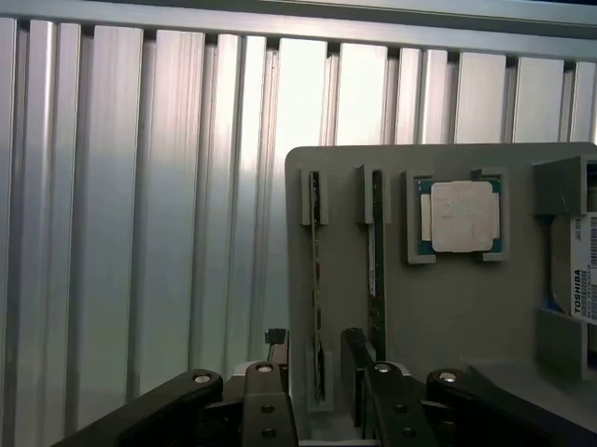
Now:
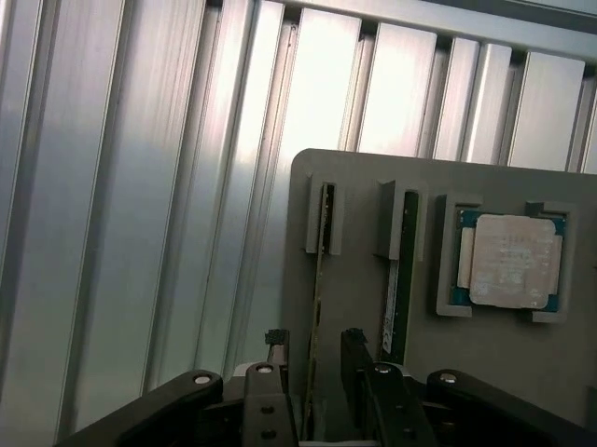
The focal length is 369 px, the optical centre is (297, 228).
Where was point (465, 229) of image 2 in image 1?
[423, 195]
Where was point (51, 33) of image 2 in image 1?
[88, 79]
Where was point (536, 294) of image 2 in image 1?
[483, 239]
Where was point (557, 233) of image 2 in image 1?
[494, 191]
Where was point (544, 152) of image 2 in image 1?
[481, 129]
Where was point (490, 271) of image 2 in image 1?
[445, 225]
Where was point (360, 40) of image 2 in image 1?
[328, 57]
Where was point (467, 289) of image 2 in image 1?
[430, 241]
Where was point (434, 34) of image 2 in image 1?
[385, 47]
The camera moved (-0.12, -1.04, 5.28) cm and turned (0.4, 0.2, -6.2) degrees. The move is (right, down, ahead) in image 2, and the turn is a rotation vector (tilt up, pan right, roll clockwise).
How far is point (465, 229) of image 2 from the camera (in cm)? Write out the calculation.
In image 1: (423, 195)
Lens distortion: small
With the camera's turn undone = (423, 195) rotated by (-0.4, -0.2, 6.2) degrees = (424, 211)
Parallax in x = 424 - 465 = -41 px
Pixels from centre = 424 - 297 = 127 px
Depth = (focal length · move right - pixels from centre · move ahead) / parallax = (369 · (-0.12) - 127 · 5.28) / (-41) = (-44.28 - 670.56) / (-41) = -714.84 / (-41) = 17.4 cm
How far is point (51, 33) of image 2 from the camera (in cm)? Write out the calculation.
In image 1: (88, 79)
Lens distortion: small
With the camera's turn undone = (88, 79) rotated by (-0.4, -0.2, 6.2) degrees = (104, 60)
Parallax in x = 104 - 51 = 53 px
Pixels from centre = 104 - 297 = -193 px
Depth = (focal length · move right - pixels from centre · move ahead) / parallax = (369 · (-0.12) - (-193) · 5.28) / 53 = (-44.28 - (-1019.04)) / 53 = 974.76 / 53 = 18.4 cm
